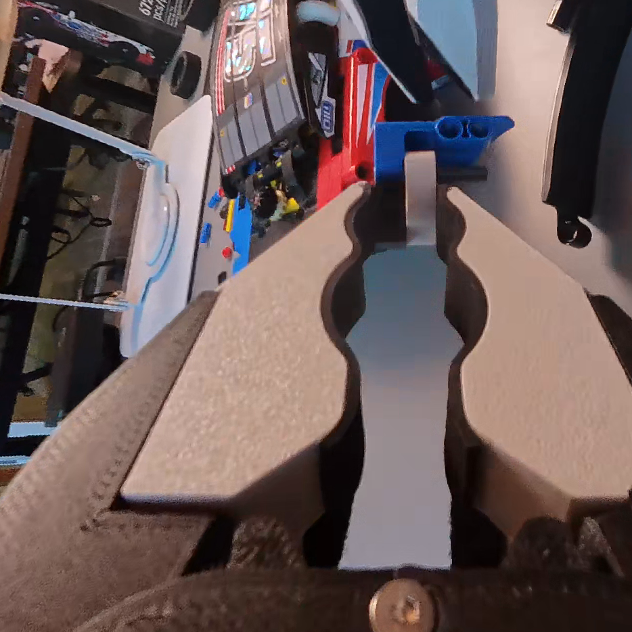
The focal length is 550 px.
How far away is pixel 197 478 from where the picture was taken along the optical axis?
7.2 centimetres

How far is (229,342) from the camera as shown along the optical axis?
90mm

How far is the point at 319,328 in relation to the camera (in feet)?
0.296

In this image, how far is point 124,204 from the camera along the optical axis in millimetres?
3496

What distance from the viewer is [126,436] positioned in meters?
0.079

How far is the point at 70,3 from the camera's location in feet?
1.718

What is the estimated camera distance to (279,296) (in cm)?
9.7
